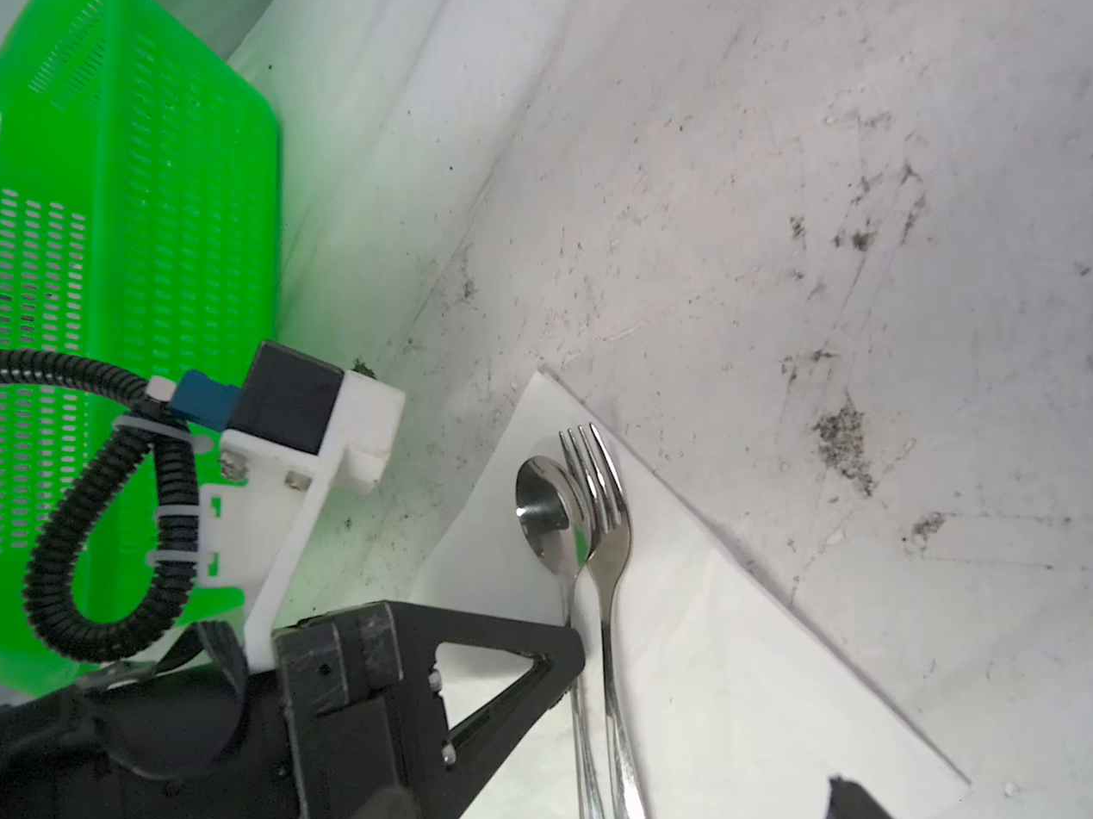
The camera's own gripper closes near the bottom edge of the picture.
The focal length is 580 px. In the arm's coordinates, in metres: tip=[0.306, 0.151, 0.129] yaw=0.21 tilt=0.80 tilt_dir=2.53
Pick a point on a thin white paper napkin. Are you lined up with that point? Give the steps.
Thin white paper napkin: at (754, 720)
Going straight down, the gripper lands at: (803, 678)
Gap right in the image: about -0.016 m
Gap up in the image: about -0.014 m
Image right, in the arm's axes = (cos(yaw), sin(yaw)) = (cos(0.21), sin(0.21)) = (0.978, 0.208)
Image up, in the arm's axes = (-sin(yaw), cos(yaw)) = (-0.208, 0.978)
Move = gap right * image right + gap up * image up = -0.016 * (0.978, 0.208) + (-0.014) * (-0.208, 0.978) = (-0.013, -0.017) m
New position = tip + move = (0.306, 0.151) + (-0.013, -0.017) = (0.293, 0.134) m
Distance to move = sqrt((-0.013)^2 + (-0.017)^2) = 0.021 m
Lined up (within 0.02 m)? 0.021 >= 0.02, so no
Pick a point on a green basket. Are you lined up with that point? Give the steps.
Green basket: at (117, 260)
Going straight down, the gripper lands at: (803, 678)
Gap right in the image: about -0.277 m
Gap up in the image: about 0.163 m
Image right, in the arm's axes = (cos(yaw), sin(yaw)) = (cos(0.21), sin(0.21)) = (0.978, 0.208)
Image up, in the arm's axes = (-sin(yaw), cos(yaw)) = (-0.208, 0.978)
Move = gap right * image right + gap up * image up = -0.277 * (0.978, 0.208) + 0.163 * (-0.208, 0.978) = (-0.305, 0.102) m
New position = tip + move = (0.306, 0.151) + (-0.305, 0.102) = (0.001, 0.253) m
Distance to move = sqrt((-0.305)^2 + 0.102^2) = 0.322 m
Lined up (within 0.02 m)? 0.322 >= 0.02, so no
